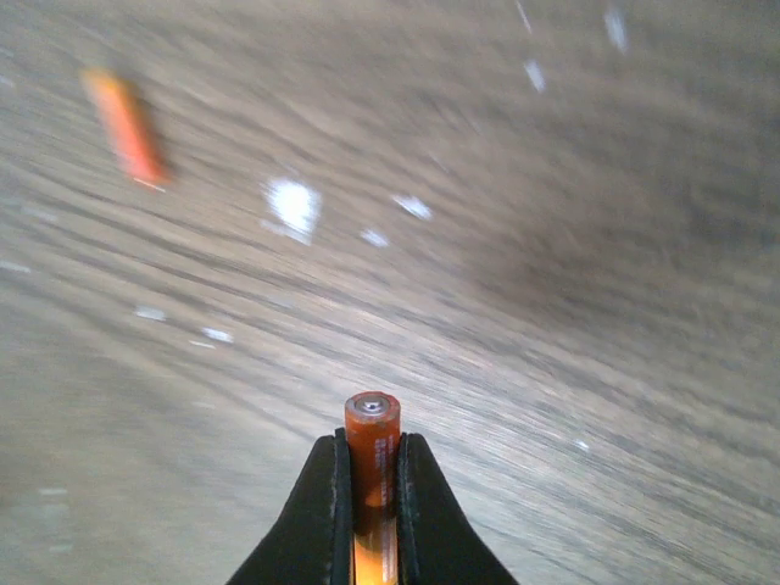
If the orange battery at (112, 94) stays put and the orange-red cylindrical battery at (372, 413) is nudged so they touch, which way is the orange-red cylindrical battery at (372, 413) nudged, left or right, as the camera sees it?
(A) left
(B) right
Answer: A
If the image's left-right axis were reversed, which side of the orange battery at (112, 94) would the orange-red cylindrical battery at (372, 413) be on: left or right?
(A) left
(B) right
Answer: A
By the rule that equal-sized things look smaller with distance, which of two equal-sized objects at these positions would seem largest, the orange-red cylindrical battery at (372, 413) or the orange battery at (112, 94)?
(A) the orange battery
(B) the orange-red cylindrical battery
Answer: B
